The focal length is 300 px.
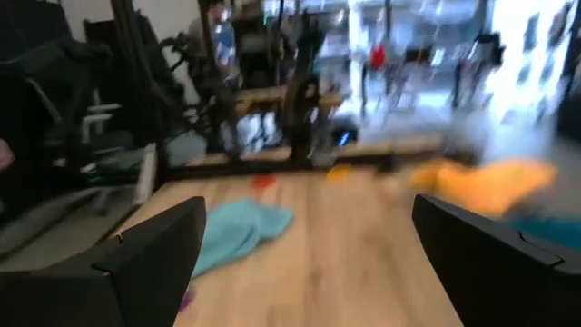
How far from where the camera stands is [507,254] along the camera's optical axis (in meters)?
0.067

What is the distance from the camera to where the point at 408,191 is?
60.8cm

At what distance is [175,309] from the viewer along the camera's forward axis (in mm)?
84

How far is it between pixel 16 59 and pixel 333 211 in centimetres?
282.0

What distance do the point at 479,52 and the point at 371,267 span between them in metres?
4.827

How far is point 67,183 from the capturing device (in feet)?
9.199

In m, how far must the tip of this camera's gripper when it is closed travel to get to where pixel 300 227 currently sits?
0.428

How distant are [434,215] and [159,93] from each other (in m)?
0.726

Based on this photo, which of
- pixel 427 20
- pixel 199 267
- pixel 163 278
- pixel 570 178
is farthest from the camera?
pixel 427 20

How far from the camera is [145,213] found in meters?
0.629

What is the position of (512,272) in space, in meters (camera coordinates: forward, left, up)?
(0.067, -0.051, -0.025)

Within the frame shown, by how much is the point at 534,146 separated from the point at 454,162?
289.2 cm

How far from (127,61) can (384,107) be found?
434.7cm

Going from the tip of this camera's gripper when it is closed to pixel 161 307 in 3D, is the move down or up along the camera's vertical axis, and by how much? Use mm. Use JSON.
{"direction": "down", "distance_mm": 20}

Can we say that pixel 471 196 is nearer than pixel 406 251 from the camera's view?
Yes

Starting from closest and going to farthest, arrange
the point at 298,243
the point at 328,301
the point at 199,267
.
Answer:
the point at 328,301 → the point at 199,267 → the point at 298,243

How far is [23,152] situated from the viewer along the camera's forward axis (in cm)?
237.4

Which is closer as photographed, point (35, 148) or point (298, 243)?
point (298, 243)

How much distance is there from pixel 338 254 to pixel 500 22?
495.3 cm

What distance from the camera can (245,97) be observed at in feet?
1.521

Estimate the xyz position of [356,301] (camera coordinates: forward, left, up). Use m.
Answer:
(0.362, -0.083, -0.172)

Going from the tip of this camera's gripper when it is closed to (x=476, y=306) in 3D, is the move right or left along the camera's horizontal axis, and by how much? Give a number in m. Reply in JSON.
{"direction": "right", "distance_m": 0.040}

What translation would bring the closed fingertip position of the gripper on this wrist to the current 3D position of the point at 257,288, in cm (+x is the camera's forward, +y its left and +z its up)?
(28.9, 5.4, -15.3)

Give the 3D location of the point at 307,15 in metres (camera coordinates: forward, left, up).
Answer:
(0.714, -0.044, 0.353)

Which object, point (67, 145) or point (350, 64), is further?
point (350, 64)

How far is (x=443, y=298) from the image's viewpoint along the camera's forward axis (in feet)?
1.157

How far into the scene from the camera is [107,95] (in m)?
2.750
